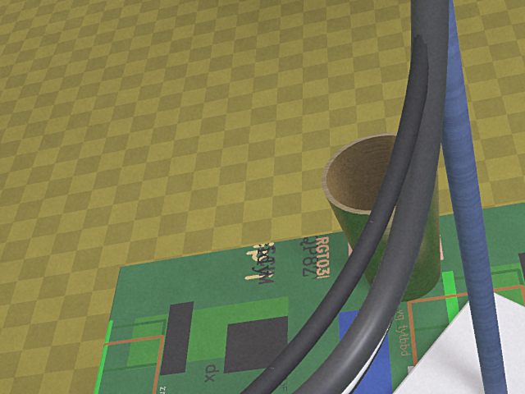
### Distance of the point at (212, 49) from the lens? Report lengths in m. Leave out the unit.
2.084

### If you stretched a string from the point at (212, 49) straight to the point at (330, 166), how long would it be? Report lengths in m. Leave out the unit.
1.625

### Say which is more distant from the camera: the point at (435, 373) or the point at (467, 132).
point at (435, 373)

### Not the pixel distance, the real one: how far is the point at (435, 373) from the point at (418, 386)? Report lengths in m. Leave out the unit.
0.012

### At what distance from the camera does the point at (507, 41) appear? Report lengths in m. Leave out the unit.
1.787

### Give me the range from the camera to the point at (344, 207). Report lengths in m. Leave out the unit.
0.477

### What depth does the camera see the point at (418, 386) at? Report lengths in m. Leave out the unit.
0.472

